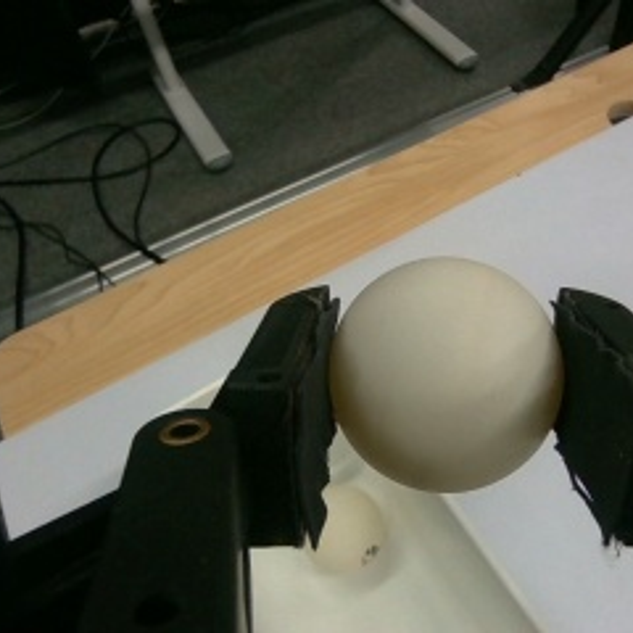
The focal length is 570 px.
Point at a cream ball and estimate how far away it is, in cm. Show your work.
Pixel: (444, 373)
Edge pixels: (333, 374), (563, 374)
Span in pixels = 563 - 333 = 230 px
Real span ≈ 3.7 cm
Depth = focal length * real span / span in pixels = 570 * 3.7 / 230 = 9.2 cm
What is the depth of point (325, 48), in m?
1.683
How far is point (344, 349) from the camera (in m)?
0.095
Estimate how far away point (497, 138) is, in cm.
50.2
